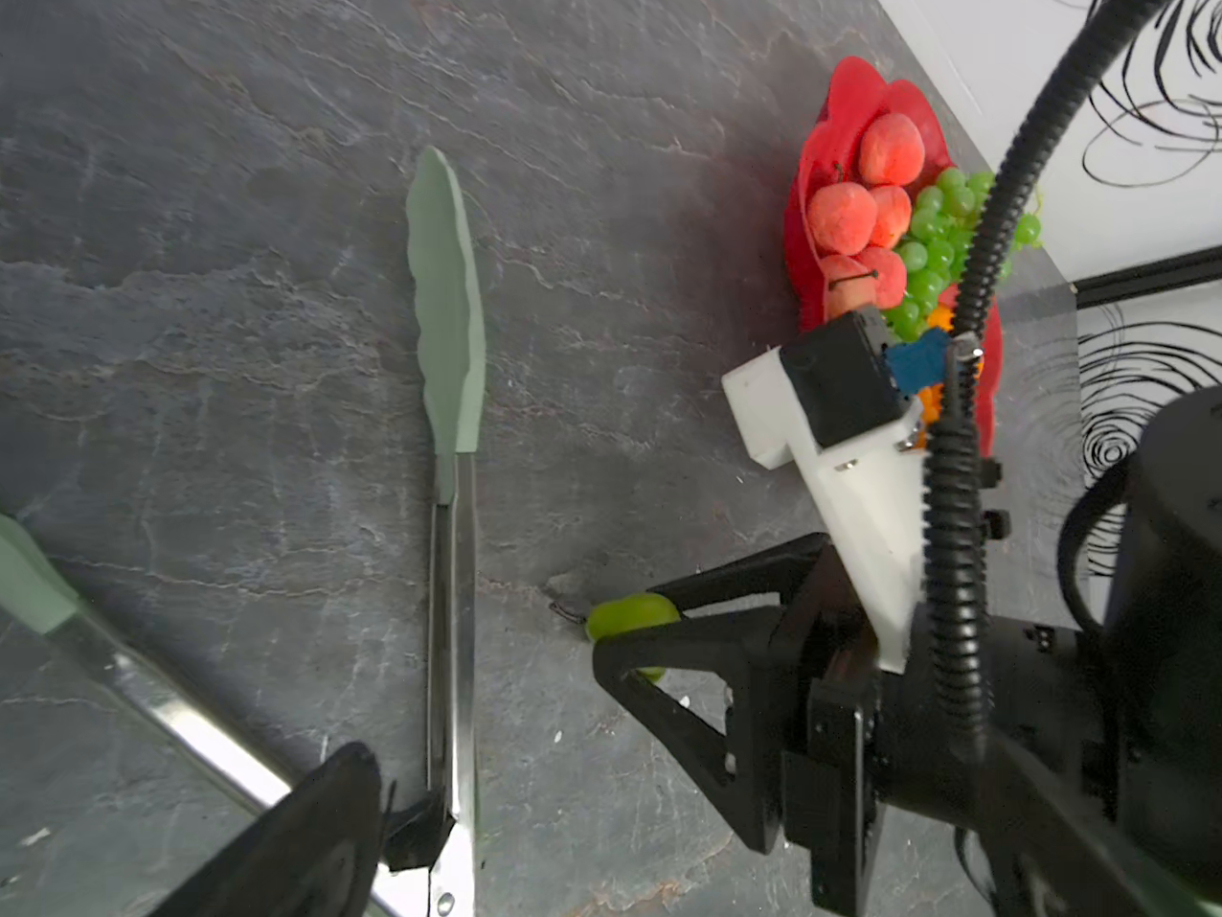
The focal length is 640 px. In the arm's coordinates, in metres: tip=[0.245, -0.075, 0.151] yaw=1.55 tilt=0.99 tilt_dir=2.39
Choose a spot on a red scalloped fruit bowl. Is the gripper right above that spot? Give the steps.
Red scalloped fruit bowl: at (864, 96)
Where the gripper would land: (344, 652)
Offset right in the picture ≈ 0.261 m
Offset up in the picture ≈ 0.281 m
Picture right, in the arm's axes = (cos(yaw), sin(yaw)) = (cos(1.55), sin(1.55)) = (0.021, 1.000)
Picture up, in the arm's axes = (-sin(yaw), cos(yaw)) = (-1.000, 0.021)
Move = offset right * picture right + offset up * picture up = 0.261 * (0.021, 1.000) + 0.281 * (-1.000, 0.021) = (-0.276, 0.267) m
Target = tip + move = (0.245, -0.075) + (-0.276, 0.267) = (-0.031, 0.192) m
Distance to move = sqrt((-0.276)^2 + 0.267^2) = 0.384 m
Lined up (within 0.02 m)? 0.384 >= 0.02, so no
